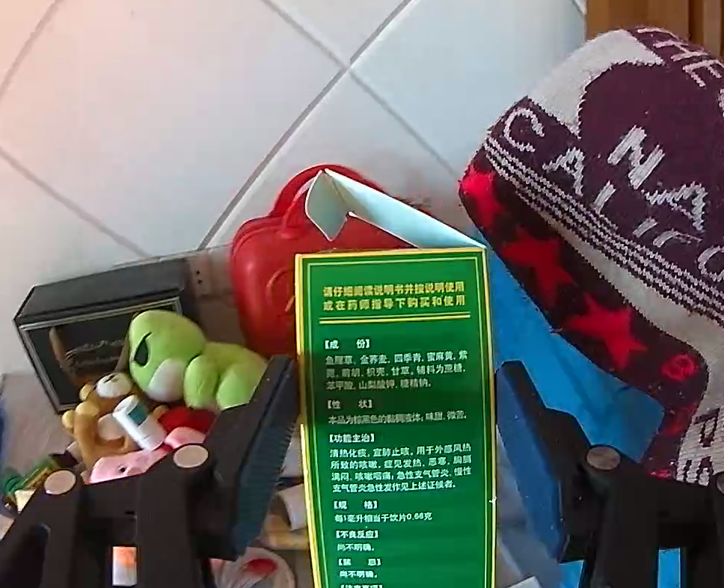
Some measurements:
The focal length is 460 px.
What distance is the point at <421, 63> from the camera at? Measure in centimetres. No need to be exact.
around 66 cm
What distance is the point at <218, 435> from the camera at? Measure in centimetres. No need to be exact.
around 9 cm
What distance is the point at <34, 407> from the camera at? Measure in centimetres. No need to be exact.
around 61 cm
